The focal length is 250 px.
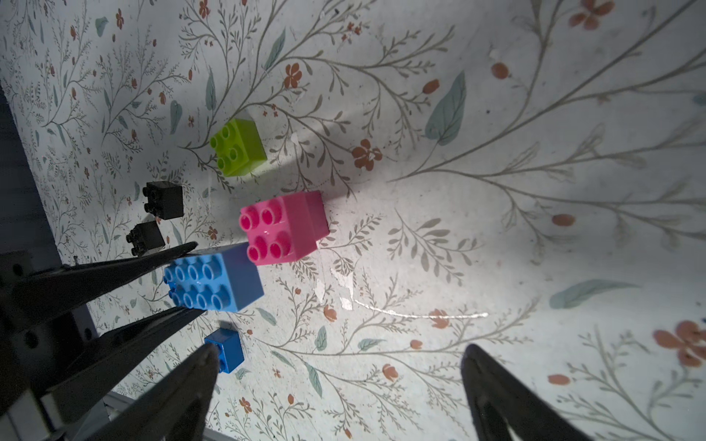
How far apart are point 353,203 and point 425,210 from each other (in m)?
0.047

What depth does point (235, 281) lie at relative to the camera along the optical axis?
13.3 centimetres

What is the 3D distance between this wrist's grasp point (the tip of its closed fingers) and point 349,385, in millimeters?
128

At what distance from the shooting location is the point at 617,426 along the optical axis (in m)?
0.119

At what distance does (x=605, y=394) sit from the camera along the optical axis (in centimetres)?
11.9

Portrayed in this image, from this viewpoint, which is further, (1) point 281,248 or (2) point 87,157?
(2) point 87,157

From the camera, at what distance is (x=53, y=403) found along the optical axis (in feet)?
0.374

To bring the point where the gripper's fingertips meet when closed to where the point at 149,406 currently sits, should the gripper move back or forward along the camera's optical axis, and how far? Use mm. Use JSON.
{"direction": "back", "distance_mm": 30}

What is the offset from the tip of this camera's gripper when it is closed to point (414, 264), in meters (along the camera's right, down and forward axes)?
(0.044, -0.022, 0.059)

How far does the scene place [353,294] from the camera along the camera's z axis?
181 mm

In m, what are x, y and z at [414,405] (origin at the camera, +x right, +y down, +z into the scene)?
(0.050, 0.124, 0.172)

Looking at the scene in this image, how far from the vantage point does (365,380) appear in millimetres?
189

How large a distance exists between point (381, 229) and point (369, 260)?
22 mm

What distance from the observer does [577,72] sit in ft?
0.342

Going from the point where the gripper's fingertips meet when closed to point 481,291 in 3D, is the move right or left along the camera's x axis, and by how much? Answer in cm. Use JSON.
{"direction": "right", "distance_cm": 7.7}

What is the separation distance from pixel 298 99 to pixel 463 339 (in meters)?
0.180

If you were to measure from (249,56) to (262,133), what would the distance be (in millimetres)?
54

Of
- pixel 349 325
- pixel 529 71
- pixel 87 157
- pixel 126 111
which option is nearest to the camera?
pixel 529 71

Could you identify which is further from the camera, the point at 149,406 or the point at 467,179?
the point at 467,179

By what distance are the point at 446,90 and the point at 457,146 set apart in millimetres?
28

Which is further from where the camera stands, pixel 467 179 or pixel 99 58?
pixel 99 58

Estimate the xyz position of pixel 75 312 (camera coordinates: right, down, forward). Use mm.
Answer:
(-149, 50, 137)

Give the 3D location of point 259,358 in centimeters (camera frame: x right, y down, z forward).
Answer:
(-8.5, 13.5, 25.0)

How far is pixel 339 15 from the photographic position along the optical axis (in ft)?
0.489

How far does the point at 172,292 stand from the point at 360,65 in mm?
176

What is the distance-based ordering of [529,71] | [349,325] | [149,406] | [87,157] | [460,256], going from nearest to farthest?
[149,406] → [529,71] → [460,256] → [349,325] → [87,157]

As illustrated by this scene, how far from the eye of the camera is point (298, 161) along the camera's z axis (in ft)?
0.601
